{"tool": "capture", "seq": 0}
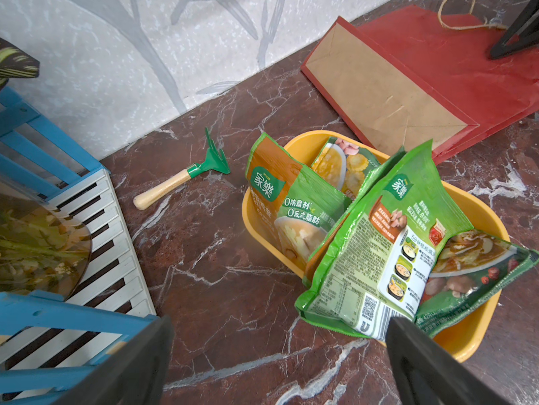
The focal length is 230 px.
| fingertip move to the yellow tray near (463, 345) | Right: 0.141 meters, down: 0.081 meters, forward: 0.045 meters. |
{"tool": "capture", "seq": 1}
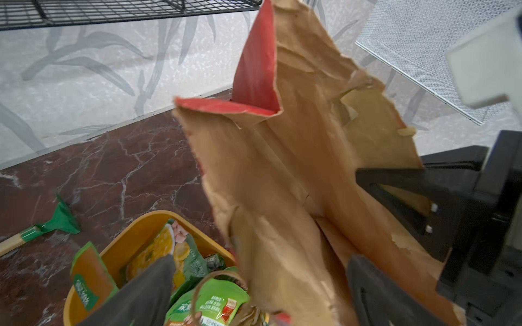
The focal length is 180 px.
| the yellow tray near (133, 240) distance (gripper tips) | 0.288 meters. |
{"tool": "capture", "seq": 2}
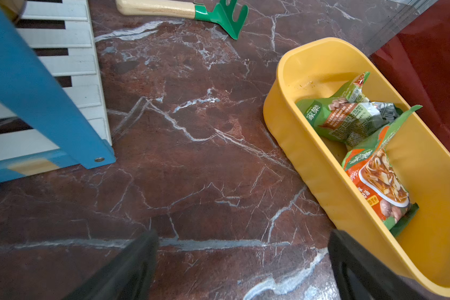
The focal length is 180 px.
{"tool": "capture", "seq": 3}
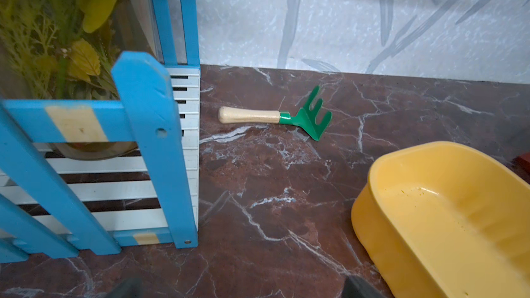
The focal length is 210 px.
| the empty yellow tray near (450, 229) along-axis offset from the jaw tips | 0.120 meters. |
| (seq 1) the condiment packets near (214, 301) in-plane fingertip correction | Left: 0.059 meters, down: 0.170 meters. |
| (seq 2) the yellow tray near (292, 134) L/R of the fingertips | Right. |
